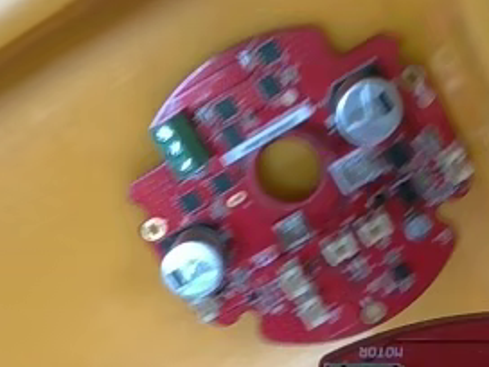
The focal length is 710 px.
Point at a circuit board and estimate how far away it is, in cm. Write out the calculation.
Position in the image: (371, 227)
Edge pixels: (161, 257), (444, 115)
Apparent span = sqrt((444 - 161)^2 + (257 - 115)^2) = 317 px
Real span ≈ 8.6 cm
Depth = focal length * real span / apparent span = 710 * 8.6 / 317 = 19.3 cm
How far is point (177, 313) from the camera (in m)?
0.225
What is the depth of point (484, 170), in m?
0.198
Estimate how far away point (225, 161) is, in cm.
19.9
